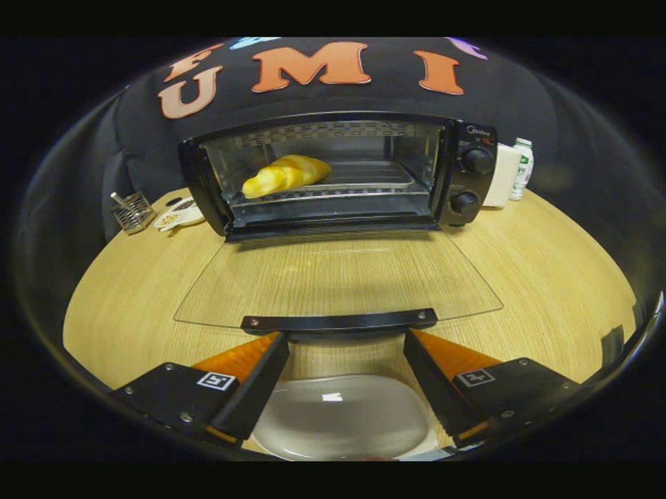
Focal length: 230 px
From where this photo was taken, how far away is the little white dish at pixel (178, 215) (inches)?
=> About 16.7in.
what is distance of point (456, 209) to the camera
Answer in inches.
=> About 9.7in.
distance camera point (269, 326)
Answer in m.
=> About 0.167m.
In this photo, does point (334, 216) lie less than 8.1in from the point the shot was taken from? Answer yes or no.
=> No.
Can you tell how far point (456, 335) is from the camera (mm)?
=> About 169mm.
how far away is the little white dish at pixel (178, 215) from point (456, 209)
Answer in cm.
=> About 53.4cm.
